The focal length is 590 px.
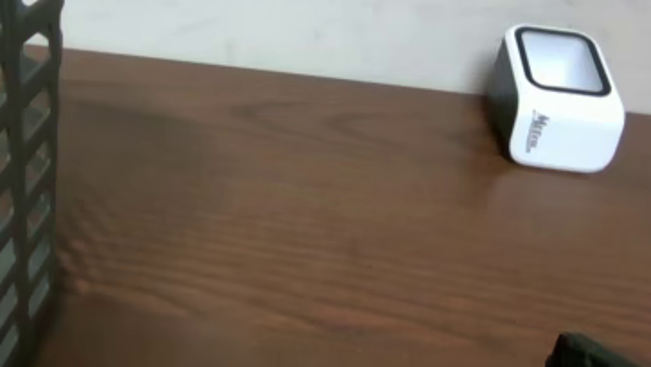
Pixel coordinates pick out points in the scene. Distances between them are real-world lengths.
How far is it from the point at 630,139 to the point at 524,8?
0.542 ft

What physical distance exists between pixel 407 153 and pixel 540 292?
16.5 cm

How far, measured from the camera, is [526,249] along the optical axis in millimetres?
420

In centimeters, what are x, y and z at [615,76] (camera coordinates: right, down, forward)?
(29.8, -11.2, 63.5)

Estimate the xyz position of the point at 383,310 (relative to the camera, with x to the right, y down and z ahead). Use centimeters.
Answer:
(3.2, 7.3, 34.6)

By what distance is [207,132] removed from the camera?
47.8 centimetres

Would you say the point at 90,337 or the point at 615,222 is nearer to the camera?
the point at 90,337

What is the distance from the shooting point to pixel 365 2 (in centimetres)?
57.1

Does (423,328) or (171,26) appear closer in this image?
(423,328)

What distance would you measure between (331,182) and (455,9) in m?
0.248

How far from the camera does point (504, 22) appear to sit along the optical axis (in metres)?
0.592

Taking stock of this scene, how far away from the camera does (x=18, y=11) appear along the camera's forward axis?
170 millimetres

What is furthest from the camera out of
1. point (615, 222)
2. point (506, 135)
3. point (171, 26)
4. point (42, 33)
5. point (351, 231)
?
point (171, 26)

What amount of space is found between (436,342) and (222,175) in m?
0.193

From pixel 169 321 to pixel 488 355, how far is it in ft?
0.570

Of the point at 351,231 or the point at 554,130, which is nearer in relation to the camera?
the point at 351,231

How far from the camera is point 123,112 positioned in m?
0.485

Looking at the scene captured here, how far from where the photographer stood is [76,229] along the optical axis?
1.161ft

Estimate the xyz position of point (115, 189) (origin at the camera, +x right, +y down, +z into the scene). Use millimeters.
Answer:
(-146, 4, 394)

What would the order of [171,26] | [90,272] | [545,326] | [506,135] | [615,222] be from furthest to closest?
[171,26], [506,135], [615,222], [545,326], [90,272]

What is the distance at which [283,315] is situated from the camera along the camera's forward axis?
1.078 feet

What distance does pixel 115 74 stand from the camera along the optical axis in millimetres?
542

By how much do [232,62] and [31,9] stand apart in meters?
0.426
